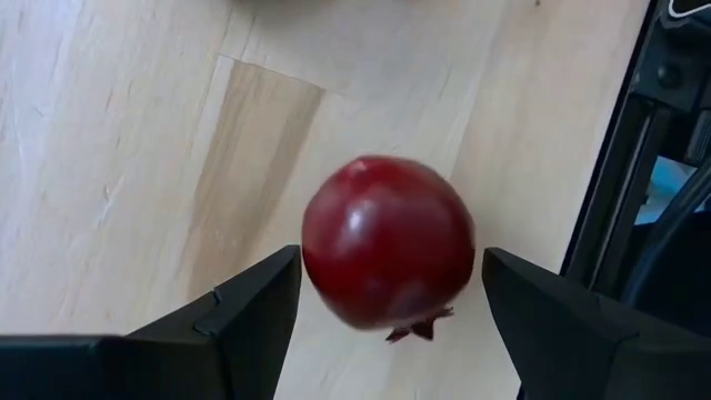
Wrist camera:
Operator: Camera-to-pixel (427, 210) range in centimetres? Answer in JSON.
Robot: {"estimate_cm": 9.7}
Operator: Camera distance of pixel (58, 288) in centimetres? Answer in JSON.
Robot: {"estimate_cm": 12.0}
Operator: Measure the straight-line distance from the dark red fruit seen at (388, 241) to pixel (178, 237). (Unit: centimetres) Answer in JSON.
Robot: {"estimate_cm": 7.5}
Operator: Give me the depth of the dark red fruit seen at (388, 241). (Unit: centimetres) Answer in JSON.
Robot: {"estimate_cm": 9.3}
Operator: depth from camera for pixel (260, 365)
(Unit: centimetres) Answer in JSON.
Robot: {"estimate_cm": 7.5}
